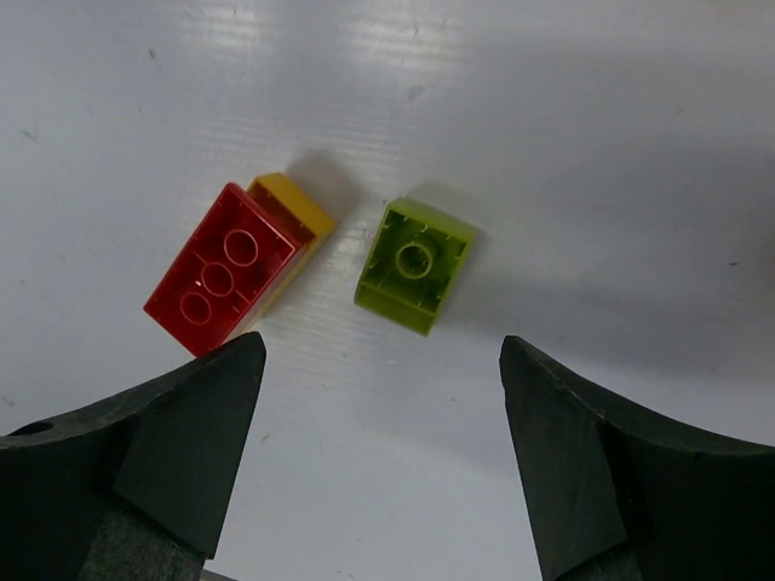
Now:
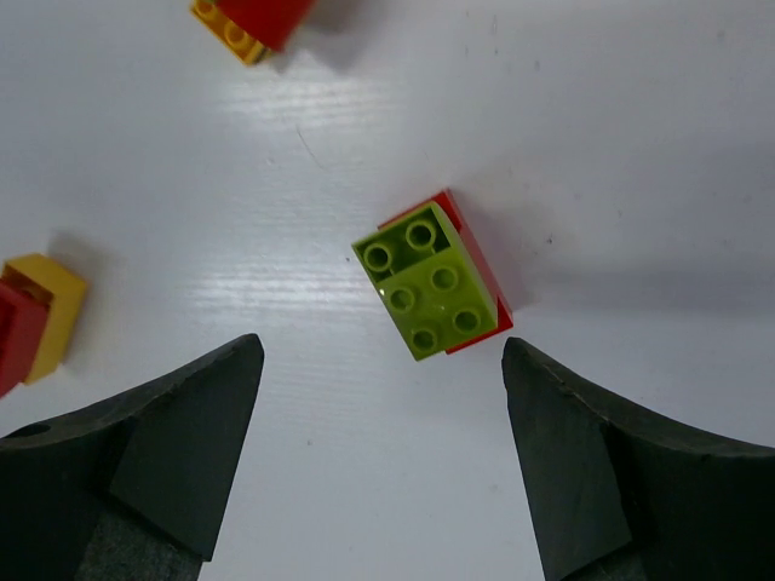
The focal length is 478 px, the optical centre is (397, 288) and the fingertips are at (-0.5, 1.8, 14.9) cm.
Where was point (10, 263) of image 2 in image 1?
[260, 181]
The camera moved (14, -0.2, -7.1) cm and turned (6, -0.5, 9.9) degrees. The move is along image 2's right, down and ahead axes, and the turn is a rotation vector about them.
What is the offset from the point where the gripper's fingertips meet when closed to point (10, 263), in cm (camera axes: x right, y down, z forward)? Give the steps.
Same point in image 1: (260, 181)
Lens distortion: small
Corrected for the turn = (260, 181) rotated by (-6, 0.5, -9.9) degrees = (255, 257)
Shift in x = 255 - 10 = 245 px
Pixels from centre = 255 - 397 = -142 px
Depth = (focal length * move right - pixels from centre * move ahead) / shift = (478 * 14 - (-142) * (-7.1)) / 245 = (6692 - 1008.2) / 245 = 5683.8 / 245 = 23.2 cm
Right of the camera ≈ -19.1 cm
Down from the camera ≈ -1.2 cm
From the fingertips = (right, down, depth) - fingertips = (-19.1, -1.2, 23.2) - (-0.5, 1.8, 14.9) = (-18.6, -3.0, 8.3) cm
Between the fingers? no
